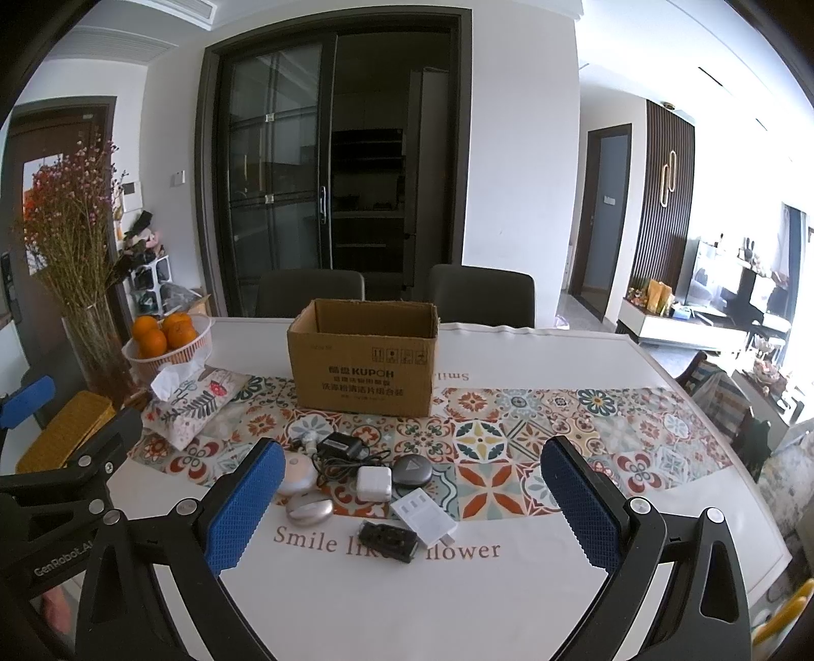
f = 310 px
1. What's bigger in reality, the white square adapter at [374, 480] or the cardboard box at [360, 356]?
cardboard box
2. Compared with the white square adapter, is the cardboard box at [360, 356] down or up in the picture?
up
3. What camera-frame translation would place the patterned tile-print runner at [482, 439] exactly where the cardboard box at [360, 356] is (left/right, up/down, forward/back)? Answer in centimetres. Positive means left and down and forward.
[19.1, -13.6, -2.1]
